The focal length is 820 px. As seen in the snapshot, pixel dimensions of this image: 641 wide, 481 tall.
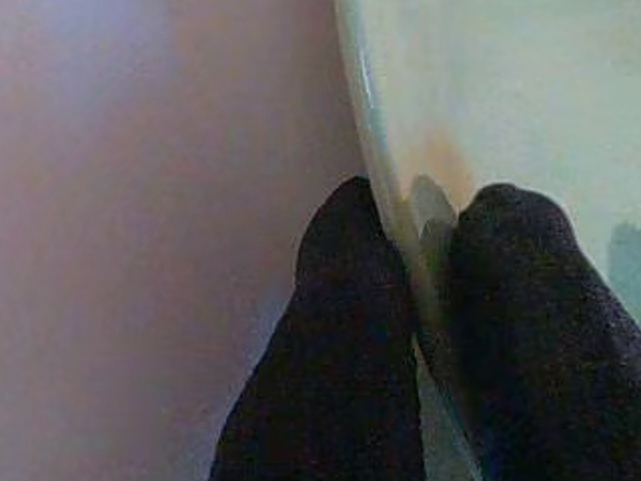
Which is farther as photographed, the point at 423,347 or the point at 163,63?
the point at 163,63

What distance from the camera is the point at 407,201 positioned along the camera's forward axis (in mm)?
86

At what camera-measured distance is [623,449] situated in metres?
0.06

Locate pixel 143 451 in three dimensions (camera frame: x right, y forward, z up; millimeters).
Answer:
(-20, 95, -24)

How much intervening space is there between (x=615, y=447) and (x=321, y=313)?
0.088ft

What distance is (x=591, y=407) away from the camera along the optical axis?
64mm

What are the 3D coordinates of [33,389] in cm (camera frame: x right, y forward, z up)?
(-3.1, 9.0, -1.6)

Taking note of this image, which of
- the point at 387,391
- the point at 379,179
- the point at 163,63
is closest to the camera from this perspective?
the point at 387,391

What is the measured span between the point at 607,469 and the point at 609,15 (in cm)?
13.0

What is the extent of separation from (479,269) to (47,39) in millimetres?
66

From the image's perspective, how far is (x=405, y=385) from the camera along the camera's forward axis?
0.07 metres

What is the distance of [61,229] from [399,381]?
1.97 inches

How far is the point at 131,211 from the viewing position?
4.12 inches

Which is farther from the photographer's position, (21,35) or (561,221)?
(21,35)

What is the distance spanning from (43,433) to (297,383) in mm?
36

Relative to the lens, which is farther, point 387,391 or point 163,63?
point 163,63

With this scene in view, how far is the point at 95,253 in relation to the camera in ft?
0.33

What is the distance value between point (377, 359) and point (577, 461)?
18 mm

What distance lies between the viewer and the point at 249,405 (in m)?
0.07

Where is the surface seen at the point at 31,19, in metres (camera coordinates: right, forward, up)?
(-0.038, 0.106, 0.029)

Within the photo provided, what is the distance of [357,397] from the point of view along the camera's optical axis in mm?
66

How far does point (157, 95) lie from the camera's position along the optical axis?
11.4cm

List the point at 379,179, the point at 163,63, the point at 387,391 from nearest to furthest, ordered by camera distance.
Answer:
the point at 387,391 < the point at 379,179 < the point at 163,63
